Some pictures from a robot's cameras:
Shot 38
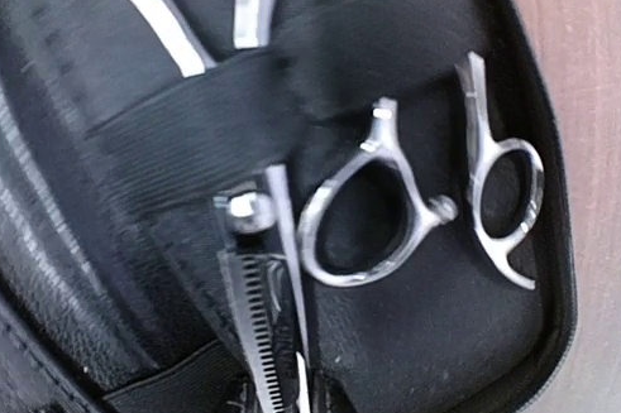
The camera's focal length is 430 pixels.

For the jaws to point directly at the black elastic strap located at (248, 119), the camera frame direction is up.
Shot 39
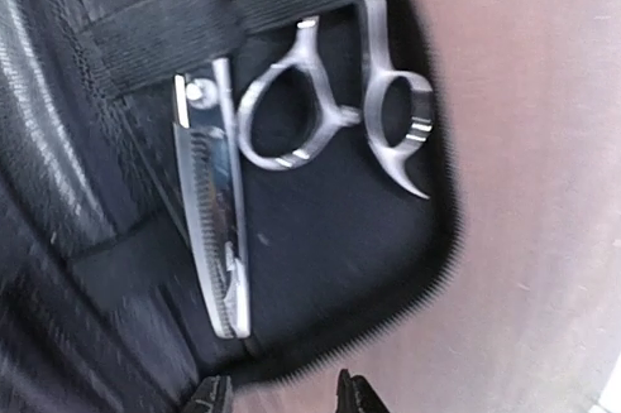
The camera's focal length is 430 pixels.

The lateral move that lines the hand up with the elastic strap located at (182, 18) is two centimetres left.
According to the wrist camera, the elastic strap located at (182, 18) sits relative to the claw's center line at eight centimetres up.
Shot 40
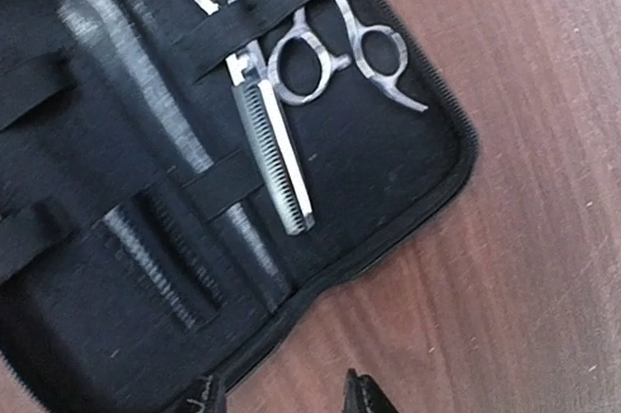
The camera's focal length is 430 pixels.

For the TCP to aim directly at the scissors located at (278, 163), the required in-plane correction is zero centimetres left and two centimetres up.
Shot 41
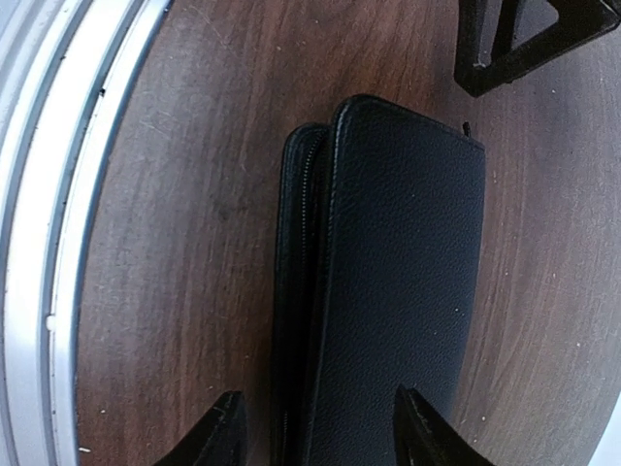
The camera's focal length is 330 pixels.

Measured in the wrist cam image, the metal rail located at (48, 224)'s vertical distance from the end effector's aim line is four centimetres up.
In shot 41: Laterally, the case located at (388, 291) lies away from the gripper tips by three centimetres right.
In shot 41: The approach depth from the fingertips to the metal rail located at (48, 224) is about four centimetres.
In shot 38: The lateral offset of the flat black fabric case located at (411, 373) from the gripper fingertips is three centimetres right.
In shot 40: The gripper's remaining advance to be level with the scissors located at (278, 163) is nine centimetres.
